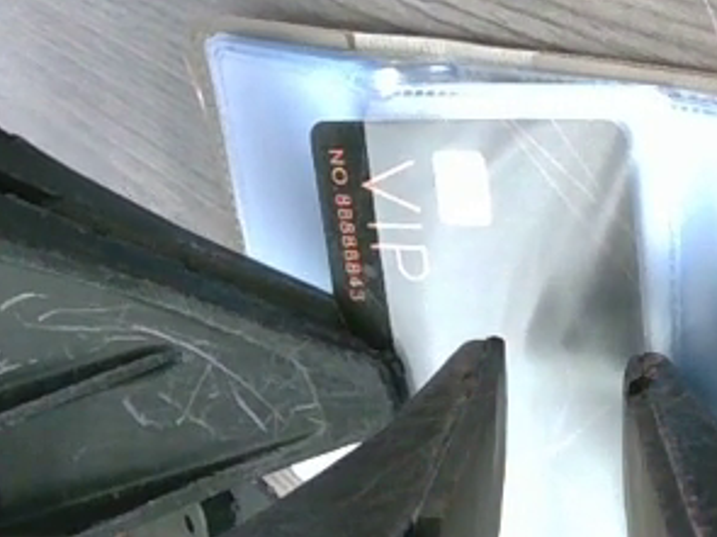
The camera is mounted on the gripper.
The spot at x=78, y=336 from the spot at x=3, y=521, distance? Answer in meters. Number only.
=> 0.033
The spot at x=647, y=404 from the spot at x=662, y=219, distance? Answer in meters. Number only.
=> 0.030
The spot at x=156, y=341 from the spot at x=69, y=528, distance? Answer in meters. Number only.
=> 0.032
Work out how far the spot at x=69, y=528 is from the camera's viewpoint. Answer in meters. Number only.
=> 0.175
